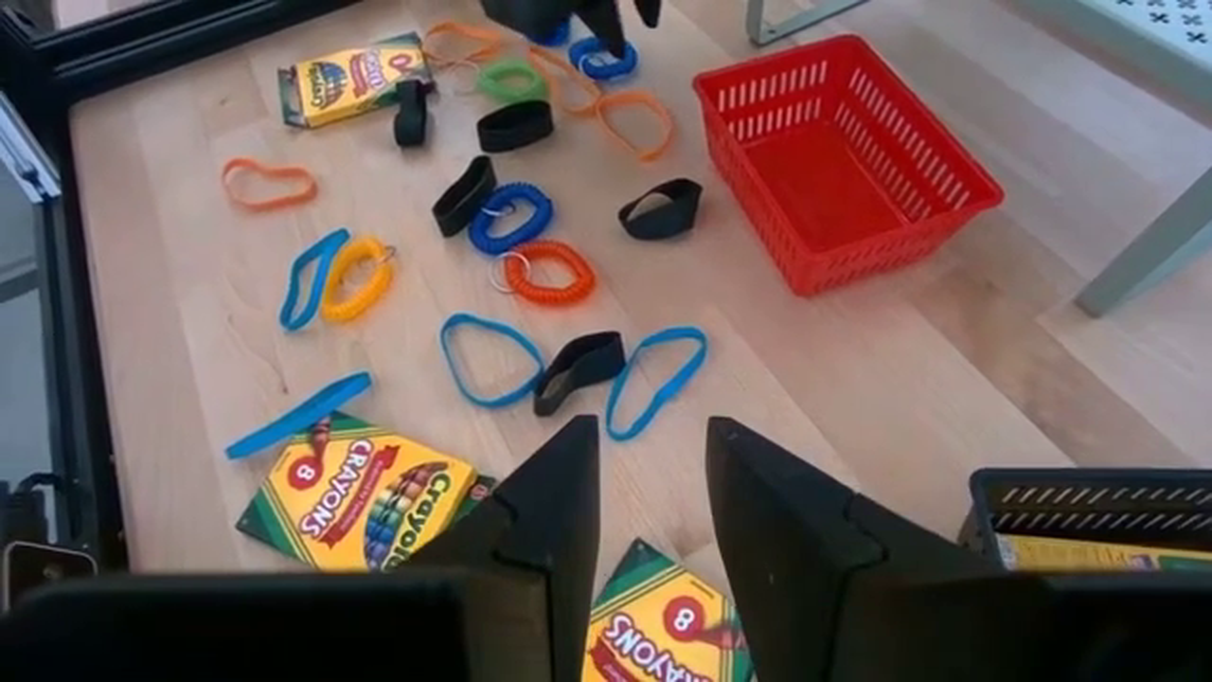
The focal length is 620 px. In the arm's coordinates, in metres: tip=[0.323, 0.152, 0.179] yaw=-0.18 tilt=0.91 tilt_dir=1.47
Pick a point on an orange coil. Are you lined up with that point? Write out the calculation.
Orange coil: pixel (540, 249)
Spot straight below the gripper: (670, 598)
Gap right in the picture ~ -0.068 m
Gap up in the picture ~ 0.202 m
Picture right, in the arm's axes = (cos(yaw), sin(yaw)) = (cos(-0.18), sin(-0.18)) = (0.984, -0.179)
Picture up, in the arm's axes = (-sin(yaw), cos(yaw)) = (0.179, 0.984)
Move = gap right * picture right + gap up * picture up = -0.068 * (0.984, -0.179) + 0.202 * (0.179, 0.984) = (-0.031, 0.211) m
New position = tip + move = (0.323, 0.152) + (-0.031, 0.211) = (0.292, 0.363) m
Length of the move = sqrt((-0.031)**2 + 0.211**2) = 0.213 m
Lined up (within 0.02 m)? 0.213 >= 0.02, so no
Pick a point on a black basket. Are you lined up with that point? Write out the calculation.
Black basket: pixel (1101, 504)
Spot straight below the gripper: (670, 598)
Gap right in the picture ~ 0.176 m
Gap up in the picture ~ 0.030 m
Picture right, in the arm's axes = (cos(yaw), sin(yaw)) = (cos(-0.18), sin(-0.18)) = (0.984, -0.179)
Picture up, in the arm's axes = (-sin(yaw), cos(yaw)) = (0.179, 0.984)
Move = gap right * picture right + gap up * picture up = 0.176 * (0.984, -0.179) + 0.030 * (0.179, 0.984) = (0.179, -0.002) m
New position = tip + move = (0.323, 0.152) + (0.179, -0.002) = (0.502, 0.150) m
Length of the move = sqrt(0.179**2 + (-0.002)**2) = 0.179 m
Lined up (within 0.02 m)? 0.179 >= 0.02, so no
